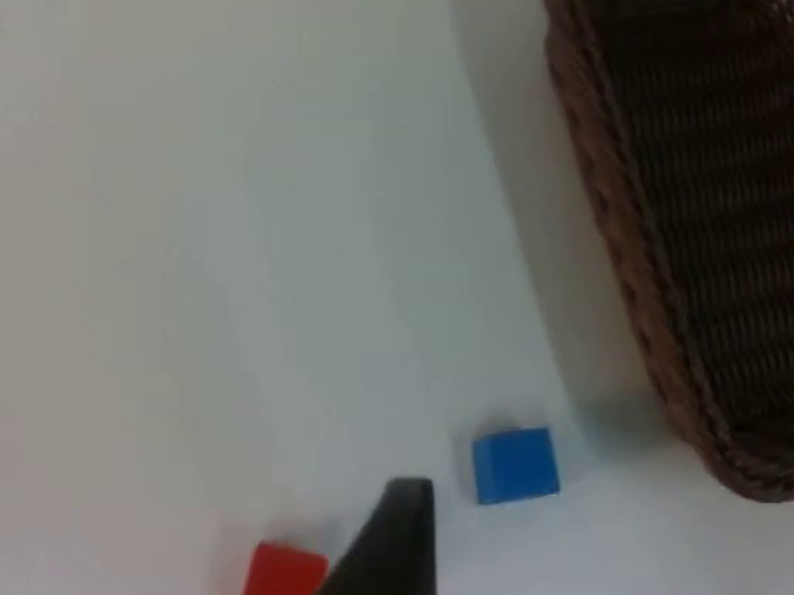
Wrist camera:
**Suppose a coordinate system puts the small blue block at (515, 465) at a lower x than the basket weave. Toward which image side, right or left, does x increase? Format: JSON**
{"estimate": "right"}

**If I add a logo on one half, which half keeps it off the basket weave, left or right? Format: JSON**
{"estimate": "left"}

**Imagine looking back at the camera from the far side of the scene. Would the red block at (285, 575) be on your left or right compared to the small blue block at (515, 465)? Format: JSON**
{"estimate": "right"}

